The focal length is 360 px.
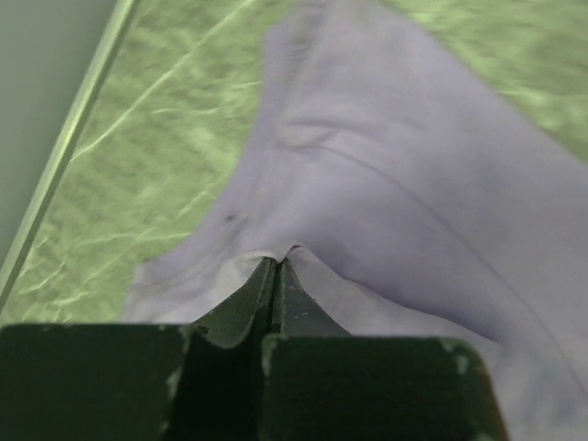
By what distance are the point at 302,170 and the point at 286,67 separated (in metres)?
0.060

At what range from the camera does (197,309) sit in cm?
23.9

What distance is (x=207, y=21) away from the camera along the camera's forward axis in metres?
0.216

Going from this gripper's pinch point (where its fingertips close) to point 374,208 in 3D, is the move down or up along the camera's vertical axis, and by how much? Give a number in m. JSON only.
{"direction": "up", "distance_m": 0.026}

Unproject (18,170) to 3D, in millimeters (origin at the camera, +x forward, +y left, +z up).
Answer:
(272, 210, 40)

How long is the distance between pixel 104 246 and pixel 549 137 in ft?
0.929

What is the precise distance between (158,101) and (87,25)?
0.079 metres

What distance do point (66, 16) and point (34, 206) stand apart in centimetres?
14.4

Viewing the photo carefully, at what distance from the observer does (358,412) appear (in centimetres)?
2.9

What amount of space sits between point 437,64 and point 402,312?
13.6 centimetres

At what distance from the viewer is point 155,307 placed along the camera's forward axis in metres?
0.251

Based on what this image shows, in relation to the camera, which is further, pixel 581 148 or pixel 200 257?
pixel 200 257

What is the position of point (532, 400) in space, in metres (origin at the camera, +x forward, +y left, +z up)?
(0.196, -0.132, -0.098)

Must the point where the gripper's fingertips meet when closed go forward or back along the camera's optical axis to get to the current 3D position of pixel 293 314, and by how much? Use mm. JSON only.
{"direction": "back", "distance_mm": 63}

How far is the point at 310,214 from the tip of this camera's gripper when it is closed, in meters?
0.071

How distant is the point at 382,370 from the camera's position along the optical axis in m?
0.031

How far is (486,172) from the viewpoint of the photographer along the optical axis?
0.188m

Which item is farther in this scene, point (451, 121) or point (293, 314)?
point (451, 121)

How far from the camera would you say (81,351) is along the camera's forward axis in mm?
33

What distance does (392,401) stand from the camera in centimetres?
3.0

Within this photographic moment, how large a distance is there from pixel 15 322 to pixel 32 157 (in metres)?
0.138

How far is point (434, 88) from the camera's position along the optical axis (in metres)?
0.189

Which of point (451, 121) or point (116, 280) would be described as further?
point (116, 280)

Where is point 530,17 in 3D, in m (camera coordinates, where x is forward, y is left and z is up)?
(0.174, -0.116, 0.100)

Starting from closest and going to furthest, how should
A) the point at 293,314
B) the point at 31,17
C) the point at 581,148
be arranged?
the point at 293,314 → the point at 581,148 → the point at 31,17

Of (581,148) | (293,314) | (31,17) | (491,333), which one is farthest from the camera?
(31,17)

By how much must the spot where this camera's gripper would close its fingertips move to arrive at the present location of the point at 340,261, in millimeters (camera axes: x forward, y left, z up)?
(65, -34, -5)
